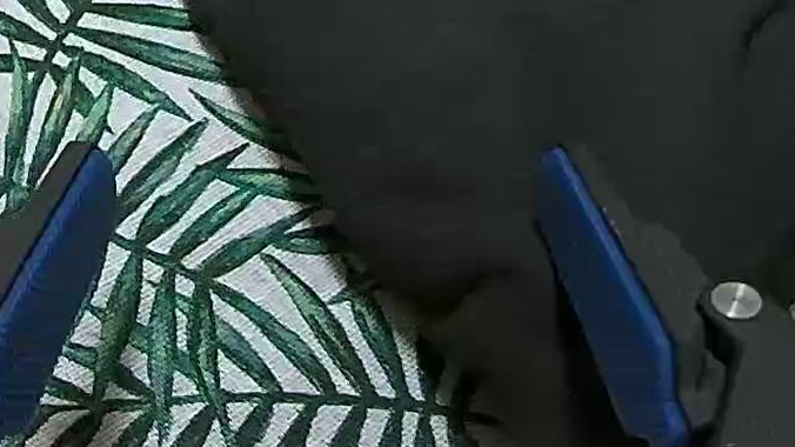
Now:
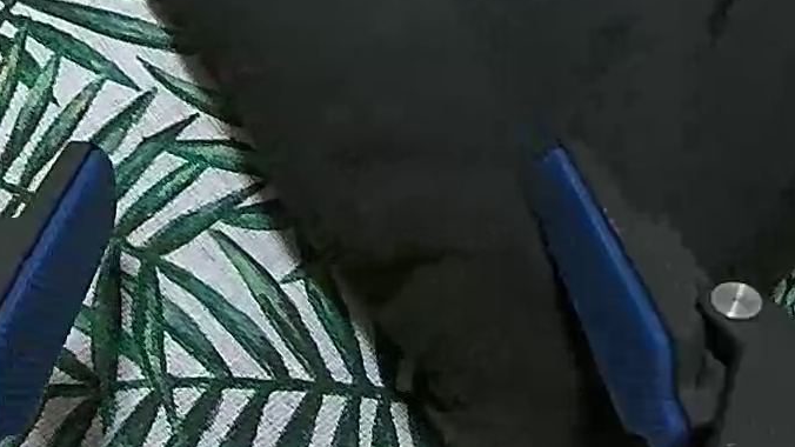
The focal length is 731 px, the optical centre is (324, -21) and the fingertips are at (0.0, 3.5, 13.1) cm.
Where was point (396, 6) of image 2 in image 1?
[431, 38]
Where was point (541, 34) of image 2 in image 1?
[575, 69]
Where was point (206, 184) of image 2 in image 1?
[257, 210]
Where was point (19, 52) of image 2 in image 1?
[73, 81]
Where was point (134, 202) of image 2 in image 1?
[187, 228]
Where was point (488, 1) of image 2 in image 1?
[516, 32]
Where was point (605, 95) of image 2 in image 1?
[625, 118]
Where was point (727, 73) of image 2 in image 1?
[748, 101]
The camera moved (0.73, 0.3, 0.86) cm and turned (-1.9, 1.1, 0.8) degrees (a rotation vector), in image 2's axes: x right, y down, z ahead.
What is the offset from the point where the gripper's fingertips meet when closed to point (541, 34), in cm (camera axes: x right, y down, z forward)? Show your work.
Same point in image 1: (575, 69)
Lens distortion: too large to triangulate
Estimated depth ≈ 14.3 cm
Right of the camera ≈ 4.4 cm
Down from the camera ≈ 1.1 cm
From the fingertips = (right, down, depth) − fingertips = (4.4, 1.1, 14.3) − (0.0, 3.5, 13.1) = (4.4, -2.4, 1.2) cm
Would closing now pinch that exact spot? no
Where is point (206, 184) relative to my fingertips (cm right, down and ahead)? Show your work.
Same point in image 1: (257, 210)
Lens distortion: small
Corrected for the turn = (257, 210) rotated by (1.9, -1.1, -0.8) degrees = (247, 185)
Shift in x = 247 − 206 = 41 px
Pixels from centre = 247 − 324 = -77 px
Depth = (focal length × move right − pixels from centre × move ahead) / shift = (731 × 0.73 − (-77) × 0.86) / 41 = (533.63 − (-66.22)) / 41 = 599.85 / 41 = 14.6 cm
Right of the camera ≈ -2.5 cm
Down from the camera ≈ 4.2 cm
From the fingertips = (right, down, depth) − fingertips = (-2.5, 4.2, 14.6) − (0.0, 3.5, 13.1) = (-2.5, 0.7, 1.5) cm
Would closing now pinch that exact spot? maybe
